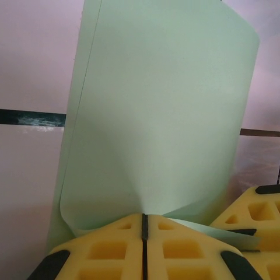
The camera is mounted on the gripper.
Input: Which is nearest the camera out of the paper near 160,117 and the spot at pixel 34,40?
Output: the spot at pixel 34,40
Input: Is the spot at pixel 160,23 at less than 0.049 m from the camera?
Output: no
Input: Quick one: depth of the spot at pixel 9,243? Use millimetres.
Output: 67 mm
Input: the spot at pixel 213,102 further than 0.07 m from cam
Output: yes
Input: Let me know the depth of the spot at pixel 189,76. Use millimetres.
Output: 102 mm
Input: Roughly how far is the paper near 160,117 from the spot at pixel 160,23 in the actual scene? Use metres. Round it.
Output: 0.04 m
